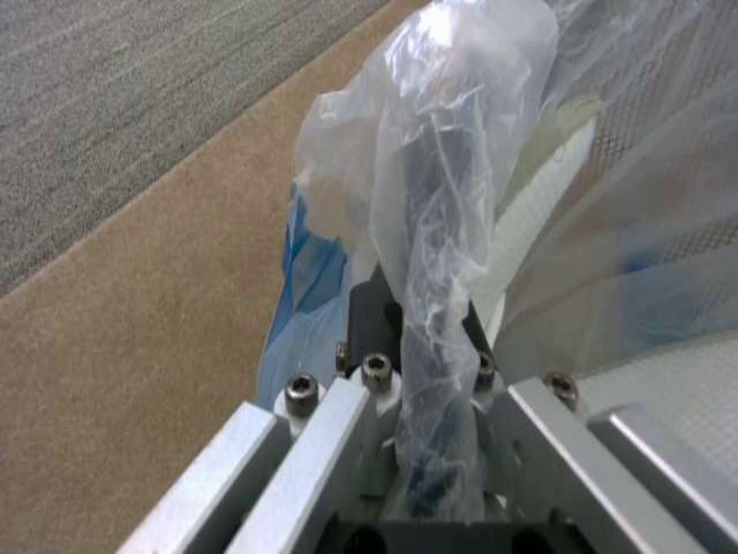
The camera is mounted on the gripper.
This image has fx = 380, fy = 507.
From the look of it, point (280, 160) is 54.4cm from the camera.
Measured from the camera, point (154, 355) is 39.7cm away.
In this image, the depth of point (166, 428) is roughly 37.1cm.
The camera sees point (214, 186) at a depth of 50.1cm.
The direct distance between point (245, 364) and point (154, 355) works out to 9.5cm.
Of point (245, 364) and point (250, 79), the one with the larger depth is point (250, 79).
